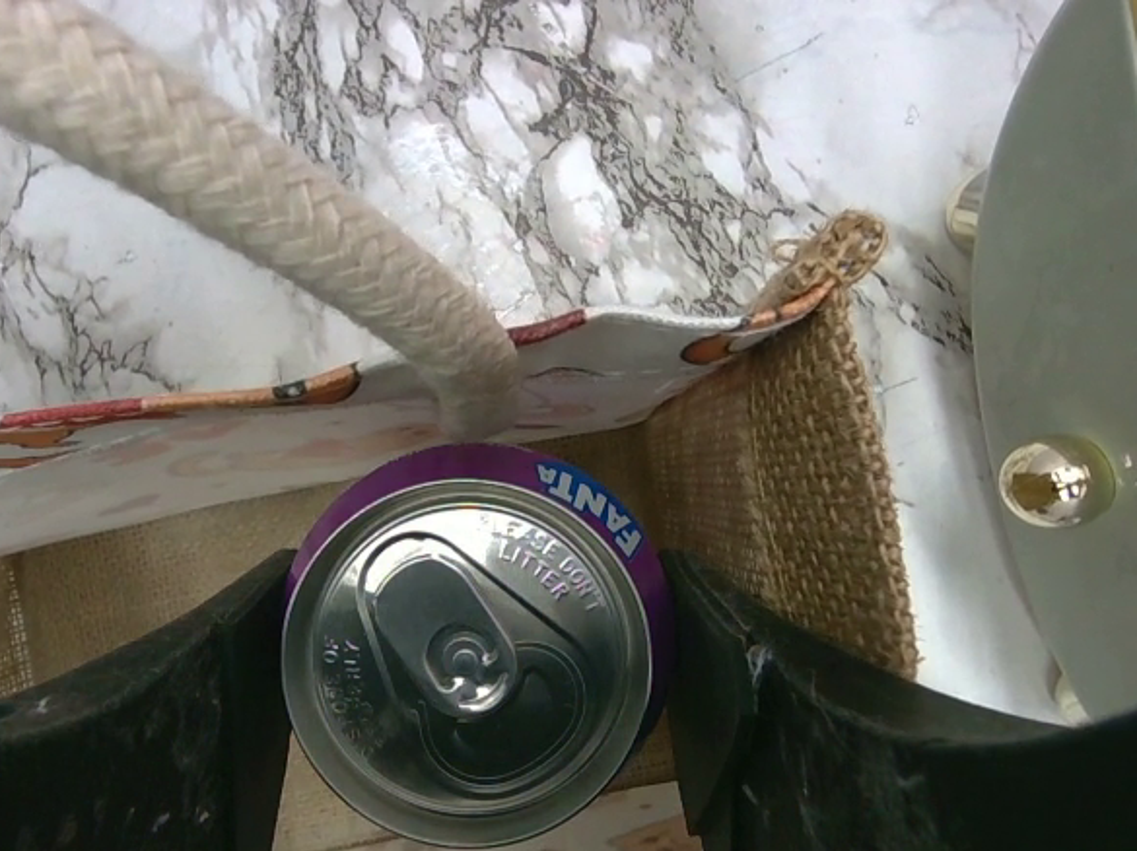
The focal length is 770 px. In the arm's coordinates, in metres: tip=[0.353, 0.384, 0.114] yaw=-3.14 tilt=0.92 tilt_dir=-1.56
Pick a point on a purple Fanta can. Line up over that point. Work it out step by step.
Purple Fanta can: pixel (467, 661)
Spot straight below the gripper: (483, 563)
Offset right in the picture: about 0.000 m
Offset up in the picture: about -0.011 m
Picture right, in the arm's axes = (cos(yaw), sin(yaw)) = (cos(-3.14), sin(-3.14)) = (-1.000, -0.002)
Picture up, in the arm's axes = (-sin(yaw), cos(yaw)) = (0.002, -1.000)
Move = offset right * picture right + offset up * picture up = 0.000 * (-1.000, -0.002) + (-0.011) * (0.002, -1.000) = (0.000, 0.011) m
Target = tip + move = (0.353, 0.384) + (0.000, 0.011) = (0.353, 0.395) m
Length of the move = sqrt(0.000^2 + 0.011^2) = 0.011 m
Lined up already (within 0.02 m)? 0.011 < 0.02, so yes
